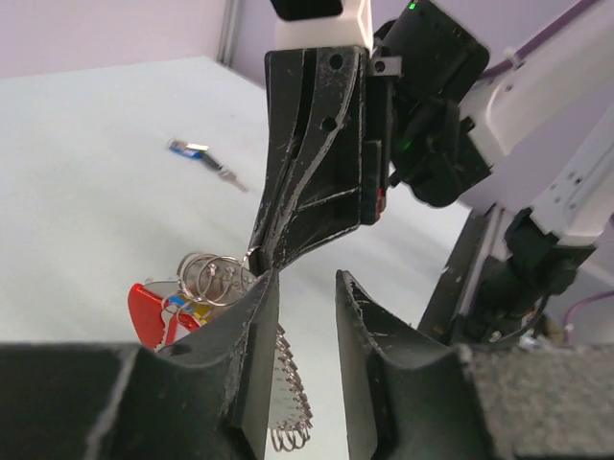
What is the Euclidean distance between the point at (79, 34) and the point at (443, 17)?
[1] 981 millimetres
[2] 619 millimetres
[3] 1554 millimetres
2
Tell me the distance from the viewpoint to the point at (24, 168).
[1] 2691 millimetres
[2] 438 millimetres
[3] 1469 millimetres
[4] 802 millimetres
2
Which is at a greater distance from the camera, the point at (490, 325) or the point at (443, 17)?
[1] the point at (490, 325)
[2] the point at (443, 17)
1
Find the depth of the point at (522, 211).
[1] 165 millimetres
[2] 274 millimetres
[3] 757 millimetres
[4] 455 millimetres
4
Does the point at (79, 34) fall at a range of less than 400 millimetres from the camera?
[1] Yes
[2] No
2
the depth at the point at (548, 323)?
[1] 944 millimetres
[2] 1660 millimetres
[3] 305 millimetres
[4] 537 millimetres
4
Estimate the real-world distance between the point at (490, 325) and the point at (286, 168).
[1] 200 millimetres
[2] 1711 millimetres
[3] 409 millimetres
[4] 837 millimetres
3
